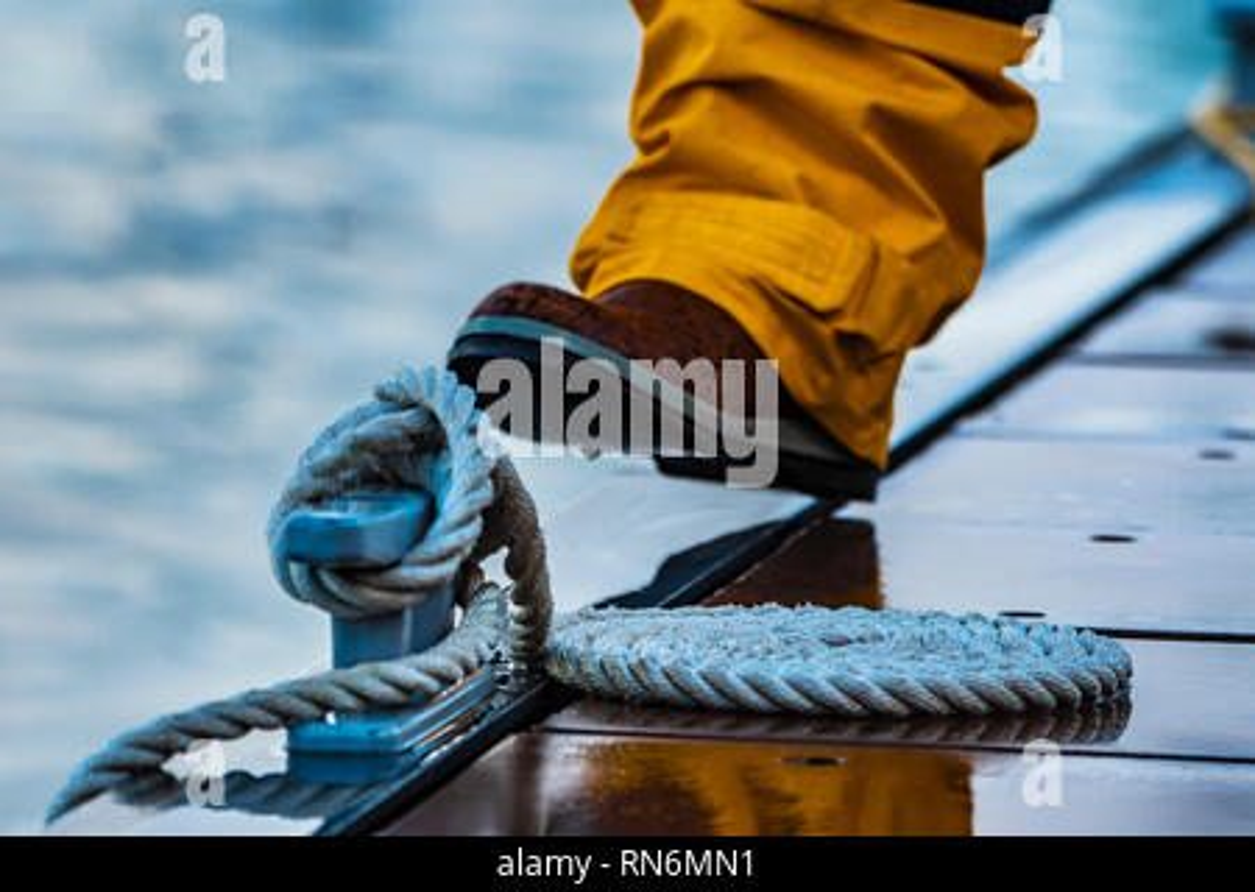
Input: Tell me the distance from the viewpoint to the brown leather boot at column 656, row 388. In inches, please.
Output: 91.1 in
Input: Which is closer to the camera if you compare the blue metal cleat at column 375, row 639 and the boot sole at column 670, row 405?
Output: the blue metal cleat
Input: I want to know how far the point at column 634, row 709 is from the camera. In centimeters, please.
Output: 196.9 cm
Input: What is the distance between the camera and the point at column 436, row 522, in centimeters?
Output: 185.4 cm
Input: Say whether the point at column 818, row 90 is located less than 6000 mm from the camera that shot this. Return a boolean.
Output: true
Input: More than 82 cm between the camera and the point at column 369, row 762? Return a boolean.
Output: true
